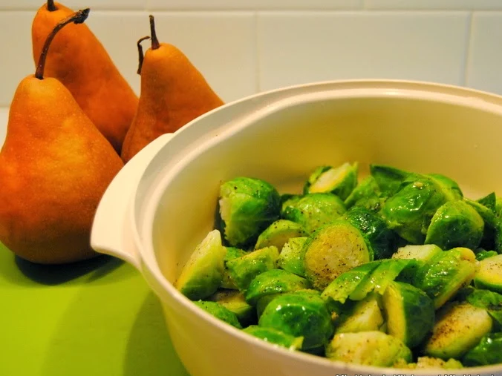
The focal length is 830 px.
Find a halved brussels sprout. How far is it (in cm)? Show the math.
Pixel: (367, 348)
Edges: (327, 346), (411, 353)
Apparent span = √((411 − 327)² + (353 − 346)²) = 84 px
Physical span ≈ 3.7 cm
Distance = focal length × physical span ÷ apparent span = 830 × 3.7 ÷ 84 = 36.6 cm
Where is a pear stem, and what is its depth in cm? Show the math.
Pixel: (61, 24)
Edges: (35, 76), (85, 8)
Apparent span = √((85 − 35)² + (76 − 8)²) = 84 px
Physical span ≈ 4.6 cm
Distance = focal length × physical span ÷ apparent span = 830 × 4.6 ÷ 84 = 45.5 cm
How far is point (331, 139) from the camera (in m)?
0.51
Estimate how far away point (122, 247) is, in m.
0.37
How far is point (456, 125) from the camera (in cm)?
49.7
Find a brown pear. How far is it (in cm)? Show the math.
Pixel: (166, 94)
Edges: (126, 161), (181, 53)
Apparent span = √((181 − 126)² + (161 − 53)²) = 121 px
Physical span ≈ 7.2 cm
Distance = focal length × physical span ÷ apparent span = 830 × 7.2 ÷ 121 = 49.4 cm
